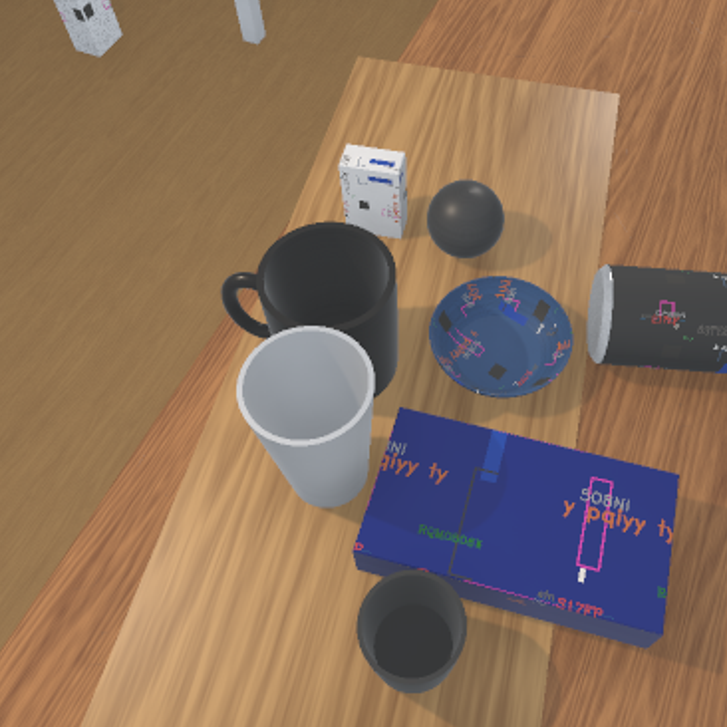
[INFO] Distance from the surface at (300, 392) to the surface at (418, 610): 141 millimeters
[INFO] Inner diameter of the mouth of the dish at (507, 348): 93 millimeters
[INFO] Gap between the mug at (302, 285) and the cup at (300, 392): 9 millimeters
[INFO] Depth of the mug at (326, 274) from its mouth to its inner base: 92 millimeters
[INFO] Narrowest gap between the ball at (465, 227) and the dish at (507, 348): 23 millimeters
